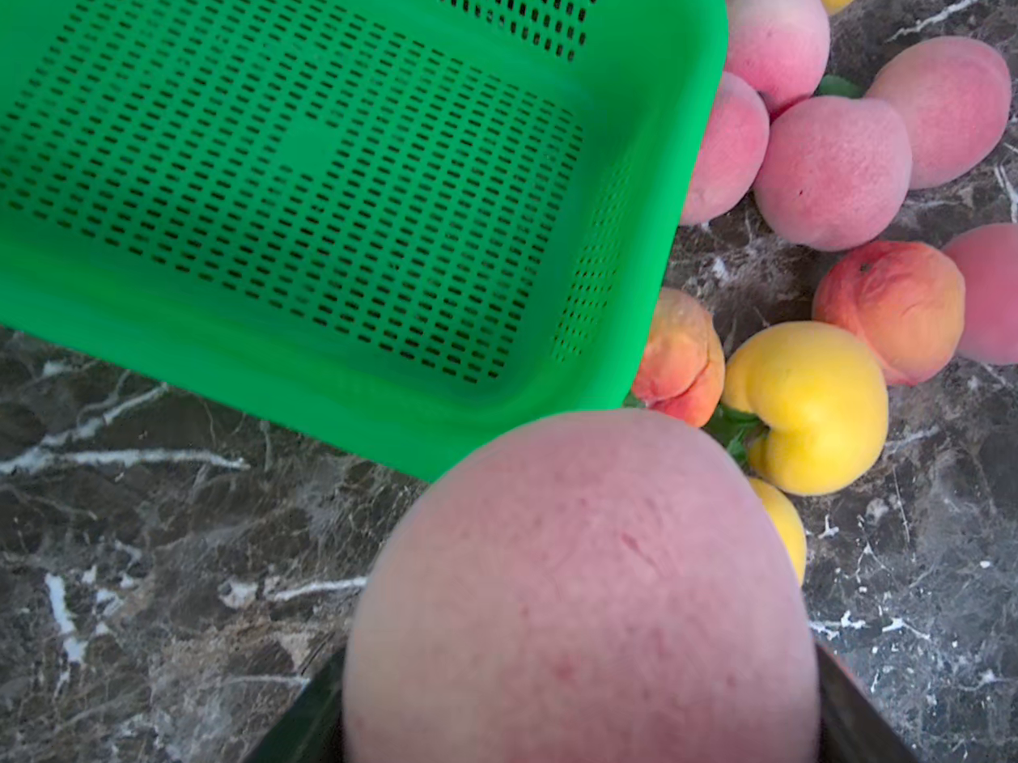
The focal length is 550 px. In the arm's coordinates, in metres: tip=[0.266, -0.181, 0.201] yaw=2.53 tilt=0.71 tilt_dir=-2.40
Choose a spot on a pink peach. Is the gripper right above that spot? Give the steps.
Pink peach: at (578, 615)
Where the gripper would land: (575, 669)
Offset right in the image ~ -0.006 m
Offset up in the image ~ 0.014 m
Image right, in the arm's axes = (cos(yaw), sin(yaw)) = (cos(2.53), sin(2.53)) = (-0.819, 0.574)
Image up, in the arm's axes = (-sin(yaw), cos(yaw)) = (-0.574, -0.819)
Move = offset right * image right + offset up * image up = -0.006 * (-0.819, 0.574) + 0.014 * (-0.574, -0.819) = (-0.003, -0.015) m
Target = tip + move = (0.266, -0.181) + (-0.003, -0.015) = (0.263, -0.196) m
Distance to move = sqrt((-0.003)**2 + (-0.015)**2) = 0.015 m
Lined up (within 0.02 m)? 0.015 < 0.02, so yes
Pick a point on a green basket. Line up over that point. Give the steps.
Green basket: at (680, 129)
Where the gripper would land: (575, 669)
Offset right in the image ~ 0.064 m
Offset up in the image ~ 0.170 m
Image right, in the arm's axes = (cos(yaw), sin(yaw)) = (cos(2.53), sin(2.53)) = (-0.819, 0.574)
Image up, in the arm's axes = (-sin(yaw), cos(yaw)) = (-0.574, -0.819)
Move = offset right * image right + offset up * image up = 0.064 * (-0.819, 0.574) + 0.170 * (-0.574, -0.819) = (-0.150, -0.102) m
Target = tip + move = (0.266, -0.181) + (-0.150, -0.102) = (0.116, -0.283) m
Distance to move = sqrt((-0.150)**2 + (-0.102)**2) = 0.181 m
Lined up already (within 0.02 m)? 0.181 >= 0.02, so no
